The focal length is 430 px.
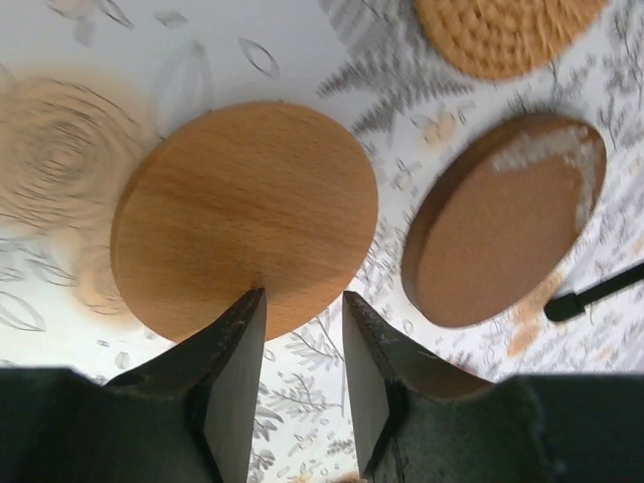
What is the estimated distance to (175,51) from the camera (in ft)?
0.35

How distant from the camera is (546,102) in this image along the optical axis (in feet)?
0.58

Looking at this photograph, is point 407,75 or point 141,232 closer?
point 141,232

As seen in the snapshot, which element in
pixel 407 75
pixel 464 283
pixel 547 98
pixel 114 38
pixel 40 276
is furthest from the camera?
pixel 464 283

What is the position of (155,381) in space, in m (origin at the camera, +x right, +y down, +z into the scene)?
(-0.027, 0.023, 0.070)

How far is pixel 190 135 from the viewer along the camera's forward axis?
0.369 feet

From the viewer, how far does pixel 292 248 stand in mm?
146

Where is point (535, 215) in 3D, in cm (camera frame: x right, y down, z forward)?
(9.6, -1.2, 19.8)

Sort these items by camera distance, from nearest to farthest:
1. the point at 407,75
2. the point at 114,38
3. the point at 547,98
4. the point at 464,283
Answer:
the point at 114,38
the point at 407,75
the point at 547,98
the point at 464,283

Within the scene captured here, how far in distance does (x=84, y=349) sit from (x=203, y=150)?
79mm

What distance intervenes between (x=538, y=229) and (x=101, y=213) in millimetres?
185

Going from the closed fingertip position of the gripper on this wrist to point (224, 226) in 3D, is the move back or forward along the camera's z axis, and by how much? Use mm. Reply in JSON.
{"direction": "back", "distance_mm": 19}

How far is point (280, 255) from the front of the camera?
145 millimetres

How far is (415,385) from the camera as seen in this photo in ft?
0.23

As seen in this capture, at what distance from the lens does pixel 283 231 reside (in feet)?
0.46

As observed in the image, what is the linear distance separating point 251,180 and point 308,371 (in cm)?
11.1

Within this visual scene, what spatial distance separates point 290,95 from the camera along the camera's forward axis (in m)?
0.13

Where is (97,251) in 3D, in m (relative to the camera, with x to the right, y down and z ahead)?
(-0.065, 0.003, 0.123)

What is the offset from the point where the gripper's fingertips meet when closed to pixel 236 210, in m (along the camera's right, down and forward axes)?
(-0.018, -0.030, -0.020)

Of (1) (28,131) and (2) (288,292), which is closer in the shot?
(1) (28,131)

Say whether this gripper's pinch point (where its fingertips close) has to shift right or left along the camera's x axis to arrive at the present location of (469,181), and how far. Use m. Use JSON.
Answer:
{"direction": "right", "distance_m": 0.063}

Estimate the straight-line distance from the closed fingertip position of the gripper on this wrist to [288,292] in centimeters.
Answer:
0.8

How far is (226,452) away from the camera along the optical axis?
0.262 ft

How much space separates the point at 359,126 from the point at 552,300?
0.20 m

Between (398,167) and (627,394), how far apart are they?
0.13 meters

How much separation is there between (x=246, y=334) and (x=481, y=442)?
72mm
